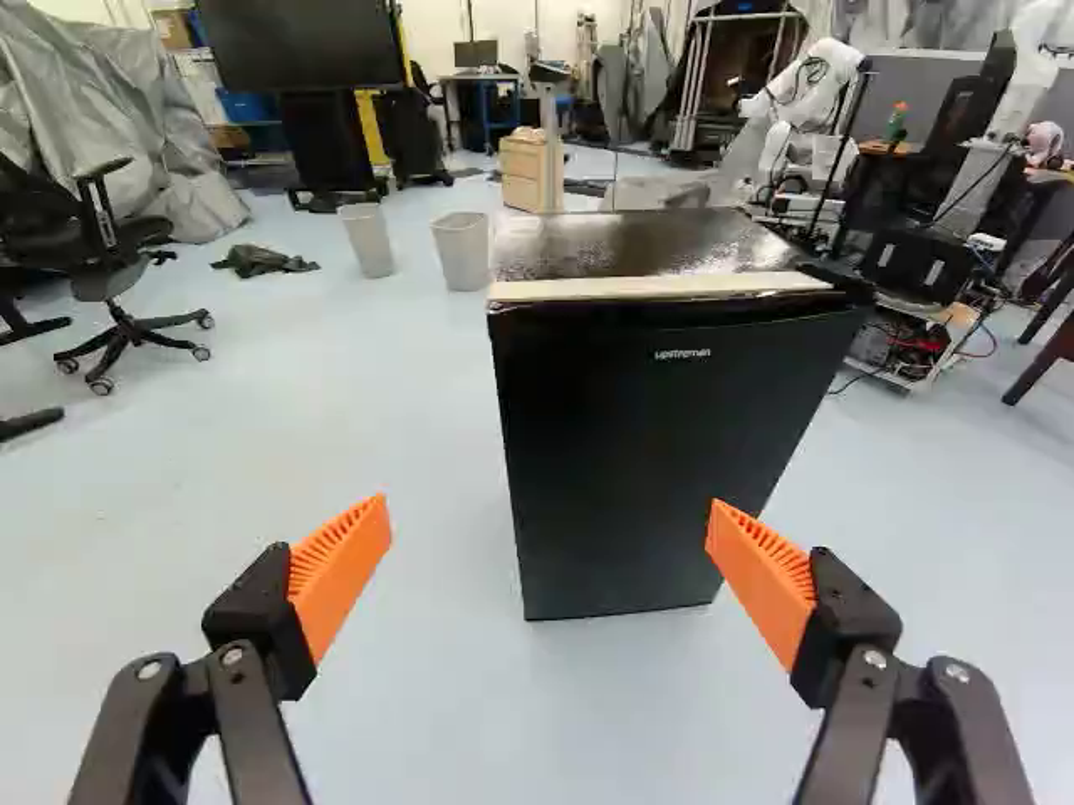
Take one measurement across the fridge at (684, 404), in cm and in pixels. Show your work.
Real size ≈ 45.6 cm
Edge pixels: (502, 423), (826, 390)
Size in the image = √((826 − 502)² + (423 − 390)²) = 326 px
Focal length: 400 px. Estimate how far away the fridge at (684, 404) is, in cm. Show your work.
Depth = focal length × real size / size in the image = 400 × 45.6 / 326 = 56.0 cm
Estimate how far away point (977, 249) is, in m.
1.240
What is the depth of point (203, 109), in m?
4.173
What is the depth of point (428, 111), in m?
4.450
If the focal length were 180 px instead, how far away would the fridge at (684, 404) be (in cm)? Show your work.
Depth = focal length × real size / size in the image = 180 × 45.6 / 326 = 25.2 cm
